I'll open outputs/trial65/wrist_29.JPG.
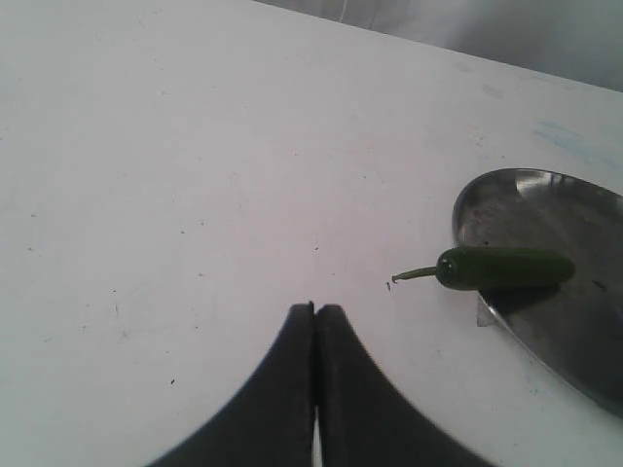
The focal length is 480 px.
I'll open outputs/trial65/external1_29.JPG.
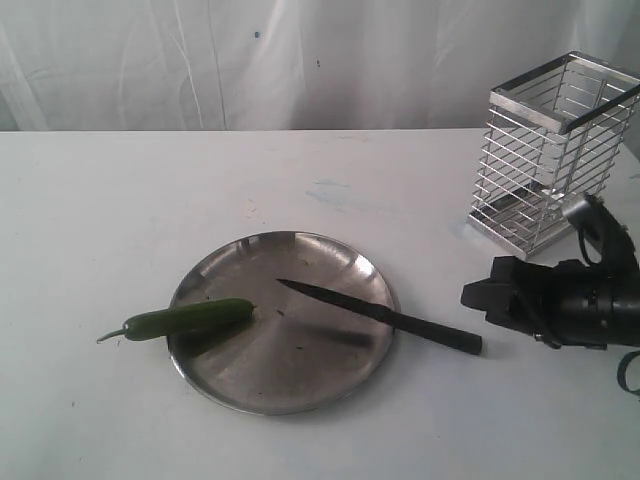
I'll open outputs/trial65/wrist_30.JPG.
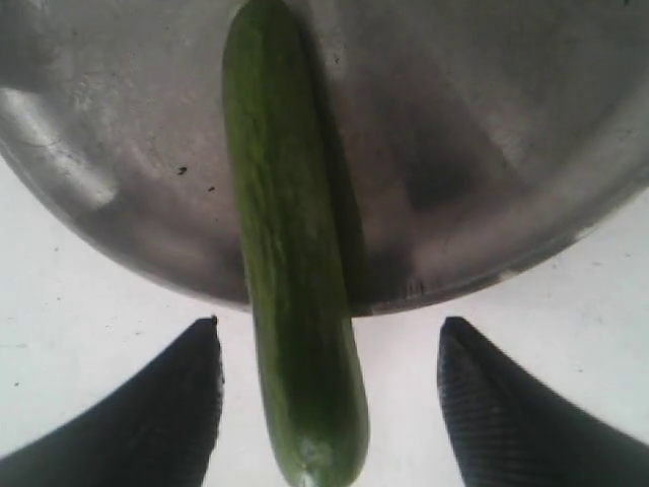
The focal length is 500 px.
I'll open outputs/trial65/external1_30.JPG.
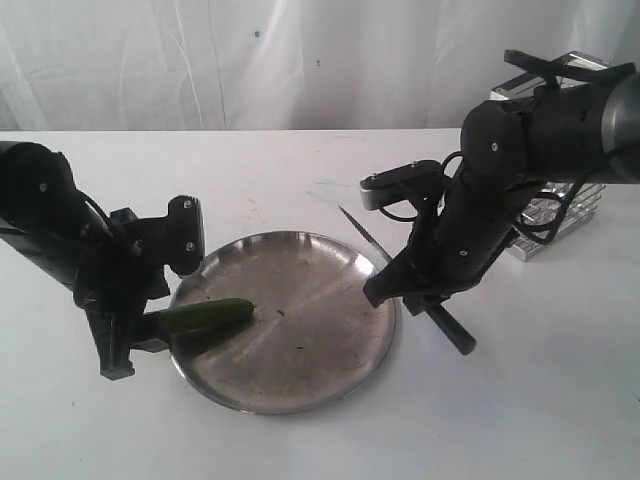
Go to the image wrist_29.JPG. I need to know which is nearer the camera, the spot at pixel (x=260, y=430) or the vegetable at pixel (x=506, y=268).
The spot at pixel (x=260, y=430), it seems.
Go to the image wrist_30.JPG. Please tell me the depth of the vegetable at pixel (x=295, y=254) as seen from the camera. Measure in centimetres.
15.2 cm from the camera.
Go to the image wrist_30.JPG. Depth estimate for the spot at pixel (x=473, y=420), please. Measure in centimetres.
Around 9.6 cm.
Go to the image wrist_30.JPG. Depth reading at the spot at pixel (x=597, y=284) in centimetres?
It's roughly 16.1 cm from the lens.
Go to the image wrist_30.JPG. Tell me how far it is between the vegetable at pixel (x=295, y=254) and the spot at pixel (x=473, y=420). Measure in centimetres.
That's roughly 7.2 cm.
